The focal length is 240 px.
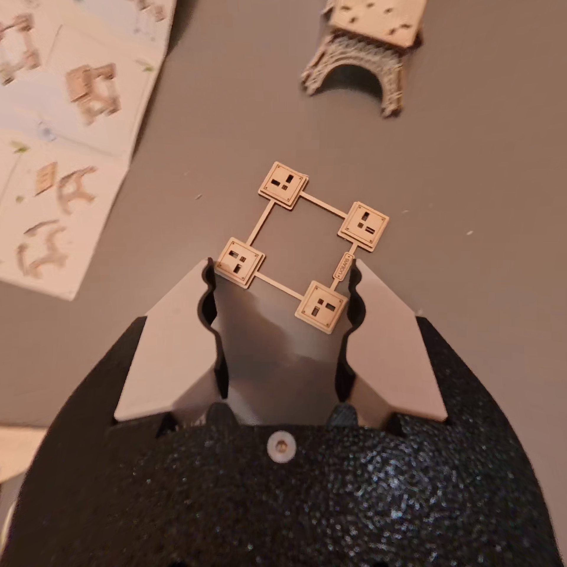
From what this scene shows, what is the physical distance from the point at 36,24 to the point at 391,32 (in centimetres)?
20.8

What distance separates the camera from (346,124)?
0.165 meters

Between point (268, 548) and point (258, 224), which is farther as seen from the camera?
point (258, 224)

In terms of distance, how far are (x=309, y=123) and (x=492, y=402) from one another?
0.587ft

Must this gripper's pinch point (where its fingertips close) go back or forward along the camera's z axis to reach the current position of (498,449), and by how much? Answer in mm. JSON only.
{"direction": "back", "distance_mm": 99}

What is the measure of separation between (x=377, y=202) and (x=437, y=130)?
0.068 meters

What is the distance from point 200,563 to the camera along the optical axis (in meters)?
0.037

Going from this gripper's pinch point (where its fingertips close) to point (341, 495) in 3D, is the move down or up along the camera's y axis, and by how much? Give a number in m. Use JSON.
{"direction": "down", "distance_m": 0.053}

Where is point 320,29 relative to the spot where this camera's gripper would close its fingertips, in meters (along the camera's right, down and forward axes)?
(0.027, -0.170, 0.020)

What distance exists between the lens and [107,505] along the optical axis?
1.65 inches

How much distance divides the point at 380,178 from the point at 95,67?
0.645ft

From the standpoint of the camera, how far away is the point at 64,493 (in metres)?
0.047

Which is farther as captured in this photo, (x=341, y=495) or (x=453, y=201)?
(x=453, y=201)

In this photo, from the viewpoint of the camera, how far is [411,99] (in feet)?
0.549

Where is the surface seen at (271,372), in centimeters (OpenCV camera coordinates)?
(-0.7, 5.4, 14.6)

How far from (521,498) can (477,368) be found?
0.406 ft

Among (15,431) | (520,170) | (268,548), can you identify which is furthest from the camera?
(520,170)

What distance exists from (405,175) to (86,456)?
200 mm

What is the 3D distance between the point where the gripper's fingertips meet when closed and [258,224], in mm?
29

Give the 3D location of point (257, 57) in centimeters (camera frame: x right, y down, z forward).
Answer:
(-1.9, -16.2, 17.0)

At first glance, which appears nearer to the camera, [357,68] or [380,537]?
[380,537]

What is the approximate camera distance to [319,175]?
6.33 inches

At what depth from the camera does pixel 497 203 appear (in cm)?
15.9

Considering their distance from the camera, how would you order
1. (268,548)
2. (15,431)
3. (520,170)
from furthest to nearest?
(520,170), (15,431), (268,548)

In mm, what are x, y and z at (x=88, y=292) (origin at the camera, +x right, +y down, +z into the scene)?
(-123, 6, 150)

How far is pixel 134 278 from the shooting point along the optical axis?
5.98 inches

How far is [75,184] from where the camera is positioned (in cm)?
15.4
